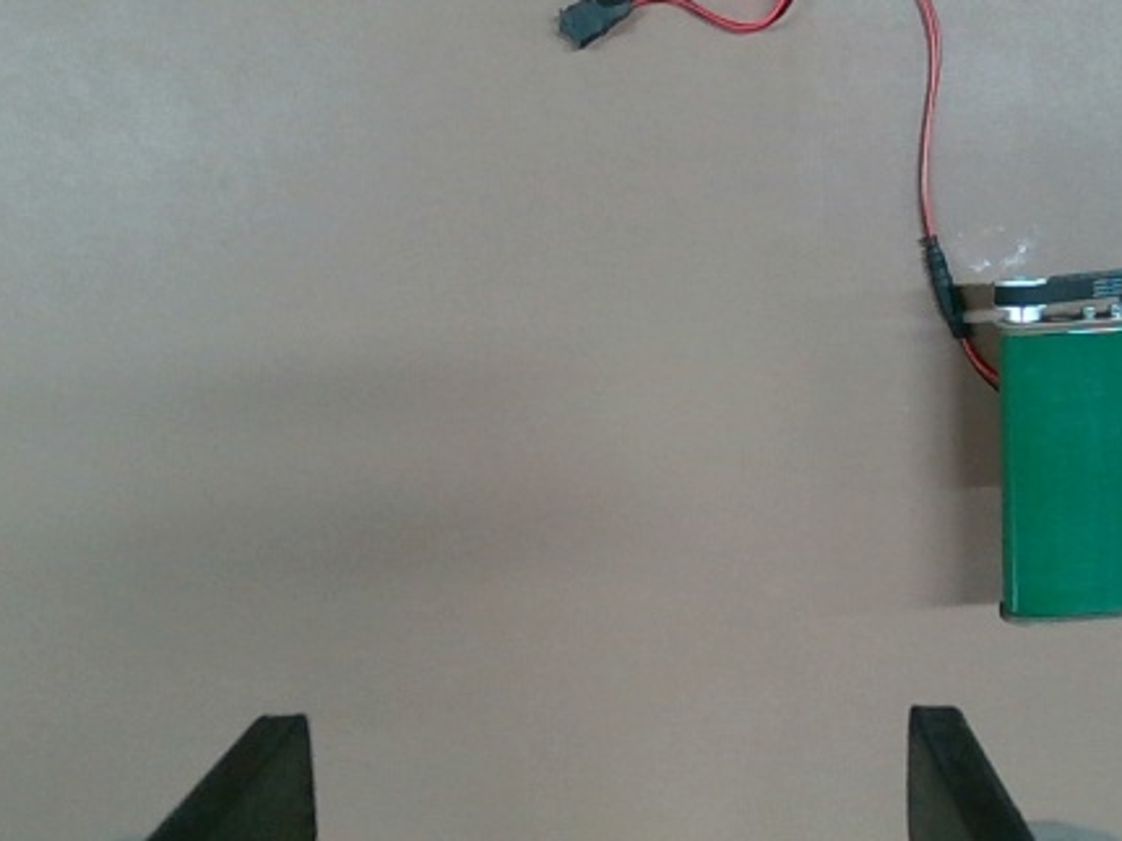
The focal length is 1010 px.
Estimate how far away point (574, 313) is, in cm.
56.8
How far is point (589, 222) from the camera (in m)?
0.559
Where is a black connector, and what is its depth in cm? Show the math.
Pixel: (581, 22)
Opposite edges: (564, 32), (629, 0)
Span in pixels = √((629 − 564)² + (32 − 0)²) = 72 px
True span ≈ 3.8 cm
Distance = focal length × true span ÷ span in pixels = 1010 × 3.8 ÷ 72 = 53.3 cm
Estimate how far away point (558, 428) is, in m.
0.579
